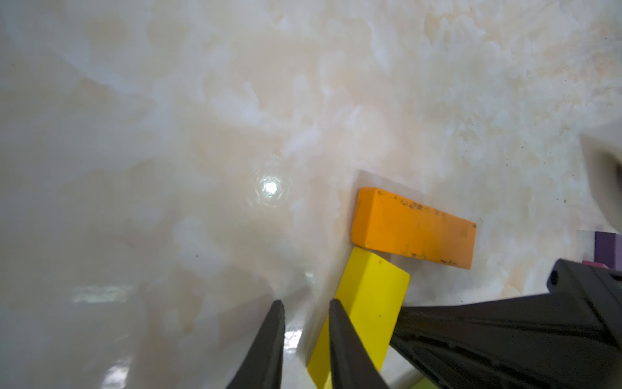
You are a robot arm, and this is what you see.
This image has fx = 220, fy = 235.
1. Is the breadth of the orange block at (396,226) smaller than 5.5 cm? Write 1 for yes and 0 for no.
1
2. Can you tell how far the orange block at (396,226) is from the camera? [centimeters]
11.1 cm
